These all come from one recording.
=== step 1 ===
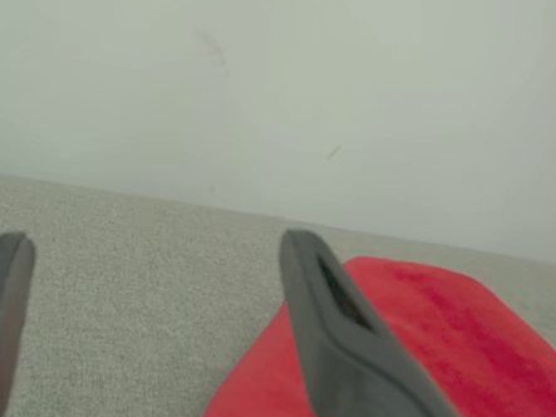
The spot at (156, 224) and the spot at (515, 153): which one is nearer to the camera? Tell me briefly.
The spot at (156, 224) is nearer the lens.
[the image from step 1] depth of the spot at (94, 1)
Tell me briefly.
I'd say 55.7 centimeters.
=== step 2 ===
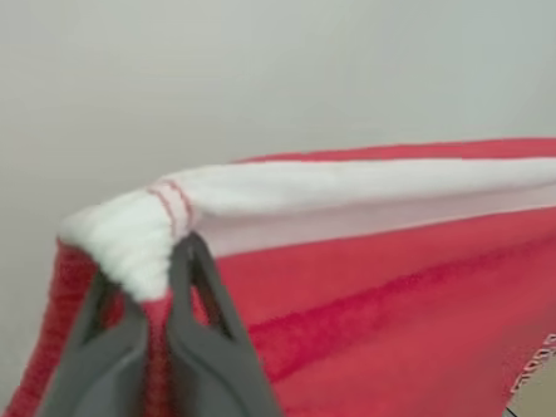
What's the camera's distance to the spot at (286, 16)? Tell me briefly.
Roughly 44.1 centimeters.
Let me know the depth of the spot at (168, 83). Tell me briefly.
Around 40.3 centimeters.
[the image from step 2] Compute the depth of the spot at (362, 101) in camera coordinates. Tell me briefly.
Roughly 55.0 centimeters.
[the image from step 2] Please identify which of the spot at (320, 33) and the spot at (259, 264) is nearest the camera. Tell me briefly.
The spot at (259, 264) is closer.
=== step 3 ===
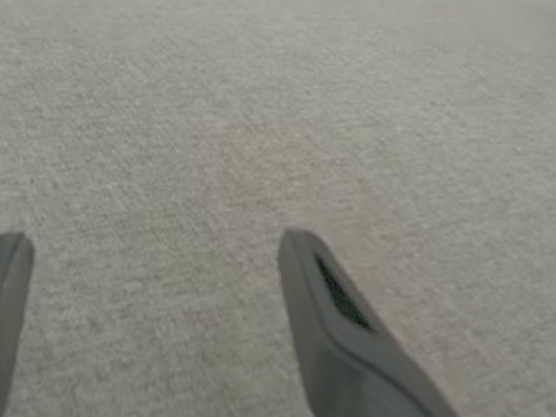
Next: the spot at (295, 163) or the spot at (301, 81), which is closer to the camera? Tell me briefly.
It's the spot at (295, 163).
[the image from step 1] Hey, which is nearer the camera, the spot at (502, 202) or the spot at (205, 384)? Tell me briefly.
The spot at (205, 384), by the look of it.
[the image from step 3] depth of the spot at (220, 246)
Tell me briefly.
Estimated at 14.0 centimeters.
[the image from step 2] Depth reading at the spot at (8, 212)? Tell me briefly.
That's 36.9 centimeters.
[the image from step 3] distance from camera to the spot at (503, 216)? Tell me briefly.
Around 19.7 centimeters.
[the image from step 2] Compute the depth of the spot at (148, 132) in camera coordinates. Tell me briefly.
It's about 41.4 centimeters away.
